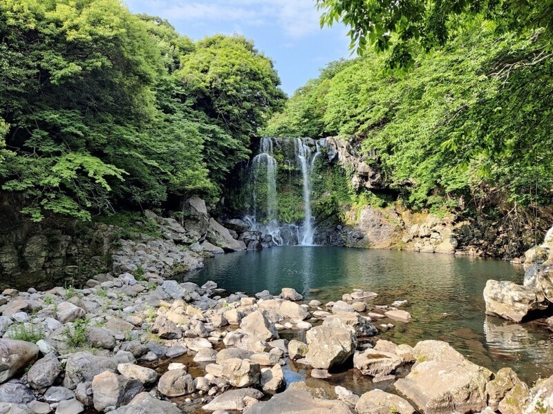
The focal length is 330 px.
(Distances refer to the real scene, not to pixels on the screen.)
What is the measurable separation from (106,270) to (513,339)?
1411 cm

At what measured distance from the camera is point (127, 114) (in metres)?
15.8

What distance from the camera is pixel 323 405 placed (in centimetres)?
455

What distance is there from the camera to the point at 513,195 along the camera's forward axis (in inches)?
743

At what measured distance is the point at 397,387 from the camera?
223 inches

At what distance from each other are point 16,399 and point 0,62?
1072 cm

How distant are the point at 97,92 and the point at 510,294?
1642cm

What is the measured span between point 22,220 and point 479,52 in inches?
686

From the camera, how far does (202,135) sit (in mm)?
26953

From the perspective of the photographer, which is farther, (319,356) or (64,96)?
(64,96)

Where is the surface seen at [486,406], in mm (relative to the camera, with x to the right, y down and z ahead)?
(3055, 2905, 4848)

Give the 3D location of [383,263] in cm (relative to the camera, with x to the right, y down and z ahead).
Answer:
(659, 350, 2047)

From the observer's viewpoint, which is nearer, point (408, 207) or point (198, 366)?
point (198, 366)

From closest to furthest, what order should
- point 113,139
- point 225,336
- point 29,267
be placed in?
point 225,336 → point 29,267 → point 113,139

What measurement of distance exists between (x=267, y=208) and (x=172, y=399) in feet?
96.9

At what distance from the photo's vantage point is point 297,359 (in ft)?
22.7

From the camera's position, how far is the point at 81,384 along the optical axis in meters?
5.39

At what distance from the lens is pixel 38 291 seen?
36.9 feet

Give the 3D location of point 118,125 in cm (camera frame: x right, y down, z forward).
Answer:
(-689, -354, 1456)

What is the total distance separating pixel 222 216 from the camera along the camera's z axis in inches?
1298

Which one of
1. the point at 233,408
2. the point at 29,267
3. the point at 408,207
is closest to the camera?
the point at 233,408

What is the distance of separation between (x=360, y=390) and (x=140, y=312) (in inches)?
263

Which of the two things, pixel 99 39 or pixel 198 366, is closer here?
pixel 198 366
